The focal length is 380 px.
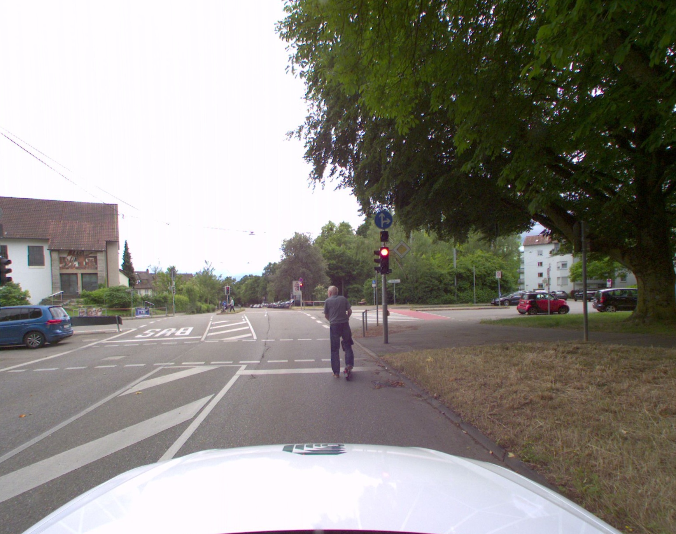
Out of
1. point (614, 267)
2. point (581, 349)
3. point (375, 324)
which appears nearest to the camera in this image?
point (581, 349)

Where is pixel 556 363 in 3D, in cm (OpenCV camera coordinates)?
(353, 158, 635)

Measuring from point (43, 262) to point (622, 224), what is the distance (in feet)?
166

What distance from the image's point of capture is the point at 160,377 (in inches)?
283

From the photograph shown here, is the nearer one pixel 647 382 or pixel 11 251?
pixel 647 382

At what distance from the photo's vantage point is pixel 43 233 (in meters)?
40.2

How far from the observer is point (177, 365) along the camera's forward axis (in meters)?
8.70

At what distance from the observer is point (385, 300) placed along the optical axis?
44636 mm

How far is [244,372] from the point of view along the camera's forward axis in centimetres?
782

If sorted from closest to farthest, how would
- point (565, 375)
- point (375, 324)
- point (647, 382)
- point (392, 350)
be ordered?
point (647, 382) → point (565, 375) → point (392, 350) → point (375, 324)

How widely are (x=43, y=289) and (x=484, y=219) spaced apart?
1802 inches

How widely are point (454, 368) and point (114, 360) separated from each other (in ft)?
28.3

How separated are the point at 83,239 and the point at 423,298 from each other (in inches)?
1550

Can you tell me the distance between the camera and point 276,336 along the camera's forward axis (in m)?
15.2

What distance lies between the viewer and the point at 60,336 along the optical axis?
13.4m

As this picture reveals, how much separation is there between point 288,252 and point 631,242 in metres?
41.8

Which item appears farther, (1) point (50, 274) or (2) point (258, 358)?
(1) point (50, 274)

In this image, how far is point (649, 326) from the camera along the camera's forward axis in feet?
39.0

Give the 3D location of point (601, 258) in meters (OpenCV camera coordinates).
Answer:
(11.07, -0.26, 17.08)

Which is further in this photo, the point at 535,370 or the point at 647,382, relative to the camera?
the point at 535,370

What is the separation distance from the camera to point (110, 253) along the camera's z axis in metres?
43.5

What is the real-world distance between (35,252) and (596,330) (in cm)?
6152

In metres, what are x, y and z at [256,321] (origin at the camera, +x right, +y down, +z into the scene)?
(-5.13, 3.37, 22.78)
